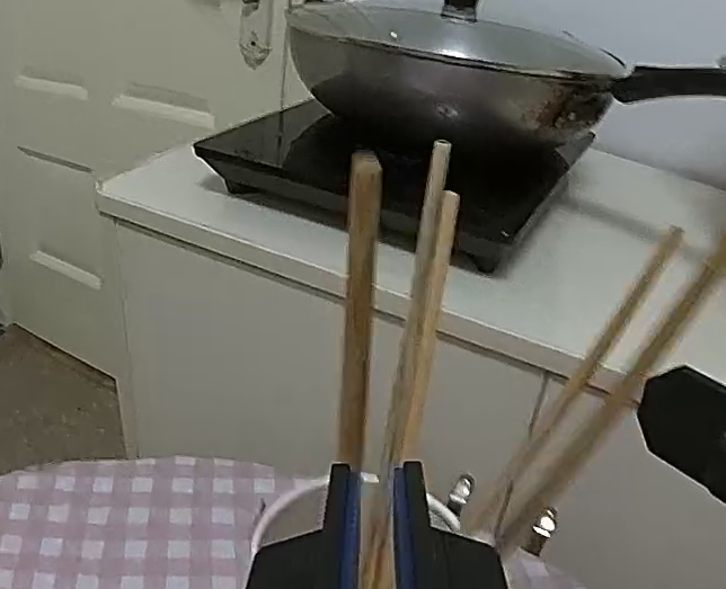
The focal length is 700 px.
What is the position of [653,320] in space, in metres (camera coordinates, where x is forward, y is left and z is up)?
(0.469, -0.207, -0.018)

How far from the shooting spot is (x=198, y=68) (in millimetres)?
1061

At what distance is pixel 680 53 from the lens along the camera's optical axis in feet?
2.388

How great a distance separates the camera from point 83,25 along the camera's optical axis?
1.138 metres

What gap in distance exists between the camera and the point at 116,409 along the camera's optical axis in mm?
1433

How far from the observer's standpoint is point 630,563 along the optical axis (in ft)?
1.502

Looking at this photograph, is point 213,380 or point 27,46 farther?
point 27,46

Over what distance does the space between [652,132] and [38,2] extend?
3.653 ft

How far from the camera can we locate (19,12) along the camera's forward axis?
1200 millimetres

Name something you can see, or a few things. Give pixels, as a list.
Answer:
- chopstick (357, 314)

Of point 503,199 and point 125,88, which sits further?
point 125,88

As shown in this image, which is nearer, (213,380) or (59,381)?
(213,380)

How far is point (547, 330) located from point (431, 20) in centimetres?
32.3

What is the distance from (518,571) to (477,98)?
0.336 metres

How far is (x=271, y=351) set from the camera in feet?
1.762

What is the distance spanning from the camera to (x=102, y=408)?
142.8 cm

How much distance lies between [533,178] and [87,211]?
1.045 metres

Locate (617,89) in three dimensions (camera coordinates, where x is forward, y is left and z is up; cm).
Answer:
(48.5, -19.0, 15.5)
